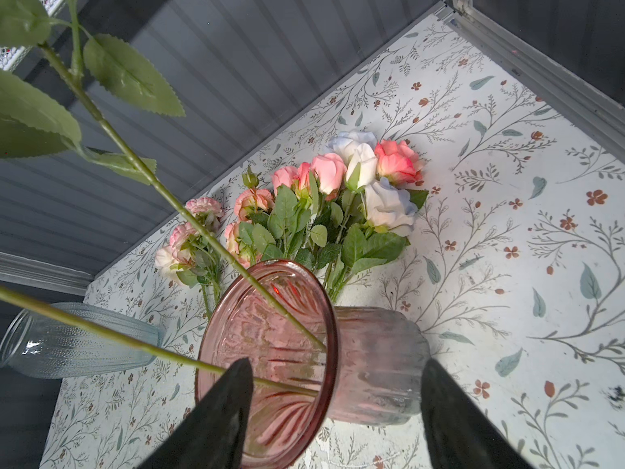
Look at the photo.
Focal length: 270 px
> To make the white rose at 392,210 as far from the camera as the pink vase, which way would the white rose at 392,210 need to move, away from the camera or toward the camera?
toward the camera
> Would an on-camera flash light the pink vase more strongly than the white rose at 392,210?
yes
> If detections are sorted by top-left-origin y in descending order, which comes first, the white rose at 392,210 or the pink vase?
the pink vase
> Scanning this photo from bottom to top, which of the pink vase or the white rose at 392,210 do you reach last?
the white rose
